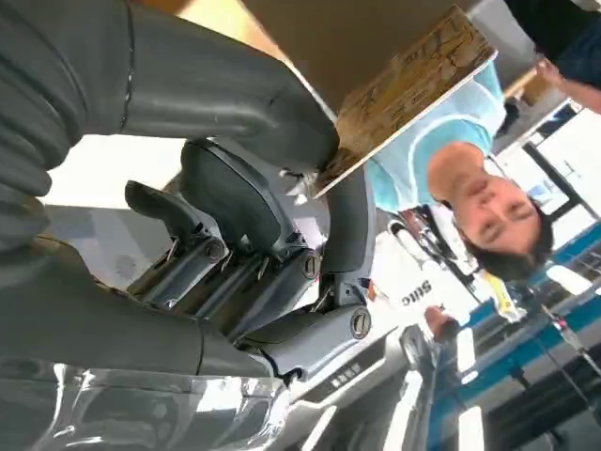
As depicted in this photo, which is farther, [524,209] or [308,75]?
[524,209]

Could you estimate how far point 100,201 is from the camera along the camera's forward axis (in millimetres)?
635

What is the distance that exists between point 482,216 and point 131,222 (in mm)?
1229

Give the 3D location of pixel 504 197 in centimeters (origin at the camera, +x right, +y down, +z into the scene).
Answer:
(38.4, -5.2, 73.7)

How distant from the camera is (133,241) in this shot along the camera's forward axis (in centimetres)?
148.0

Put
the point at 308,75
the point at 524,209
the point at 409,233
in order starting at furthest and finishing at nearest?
the point at 409,233 > the point at 524,209 > the point at 308,75

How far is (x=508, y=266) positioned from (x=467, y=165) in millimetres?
219

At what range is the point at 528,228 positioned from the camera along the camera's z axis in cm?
71.9

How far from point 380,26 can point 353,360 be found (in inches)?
282.21

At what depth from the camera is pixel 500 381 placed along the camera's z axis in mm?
3917

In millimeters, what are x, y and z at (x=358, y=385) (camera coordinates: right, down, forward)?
(989, 2730, 6834)

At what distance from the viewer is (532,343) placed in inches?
151.31

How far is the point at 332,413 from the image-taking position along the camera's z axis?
689.1 cm

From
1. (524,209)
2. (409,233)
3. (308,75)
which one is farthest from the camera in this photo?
(409,233)

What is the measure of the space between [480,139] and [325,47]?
64.7 centimetres

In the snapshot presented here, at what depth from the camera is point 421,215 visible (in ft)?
7.20

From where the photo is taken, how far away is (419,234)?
219.2 cm

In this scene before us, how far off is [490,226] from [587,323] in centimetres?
373.0

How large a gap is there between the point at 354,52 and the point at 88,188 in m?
0.45

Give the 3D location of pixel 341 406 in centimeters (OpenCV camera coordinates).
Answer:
(71.1, 312.3, 693.6)

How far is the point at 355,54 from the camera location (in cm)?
30.5
